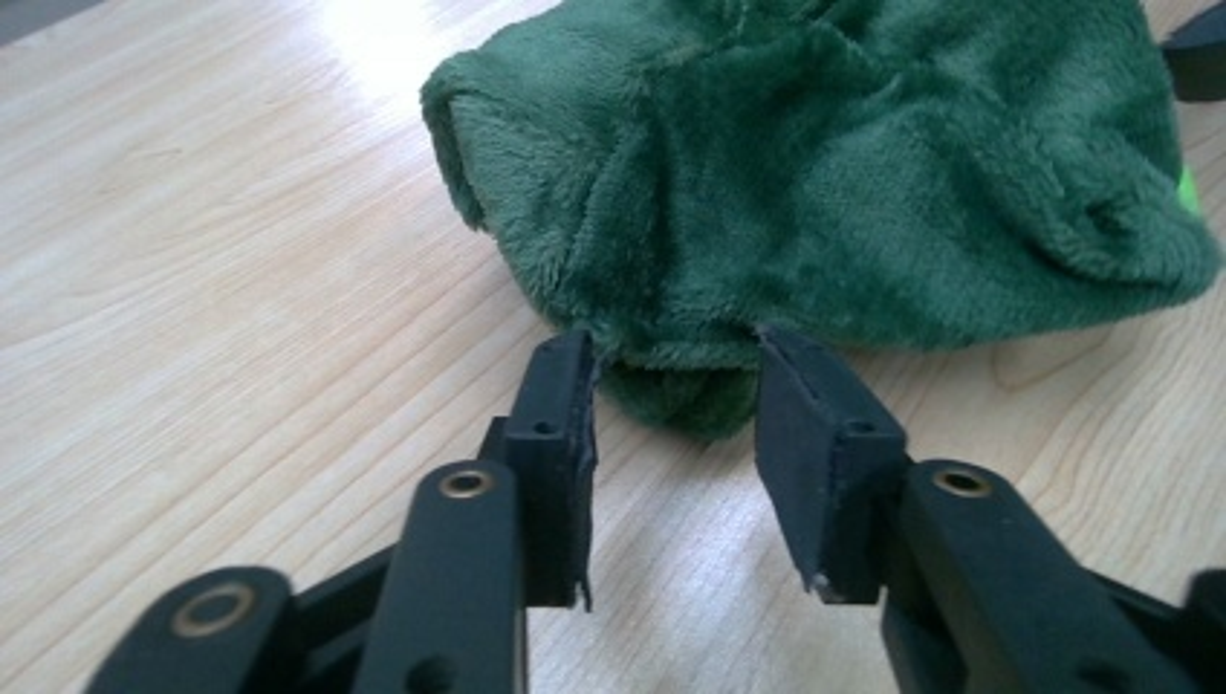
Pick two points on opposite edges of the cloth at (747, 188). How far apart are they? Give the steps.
Real span ≈ 13.7 cm
Endpoints: (507, 259), (1165, 66)
Apparent span = √((1165 − 507)² + (259 − 66)²) = 686 px
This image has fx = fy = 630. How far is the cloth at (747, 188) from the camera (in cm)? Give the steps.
Distance = focal length × real span / apparent span = 630 × 13.7 / 686 = 12.6 cm
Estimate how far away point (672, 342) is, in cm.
11.4
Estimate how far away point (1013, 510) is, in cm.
6.3
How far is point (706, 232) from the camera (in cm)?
12.7
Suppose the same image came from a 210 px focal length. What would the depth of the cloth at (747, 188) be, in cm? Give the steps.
Distance = focal length × real span / apparent span = 210 × 13.7 / 686 = 4.2 cm
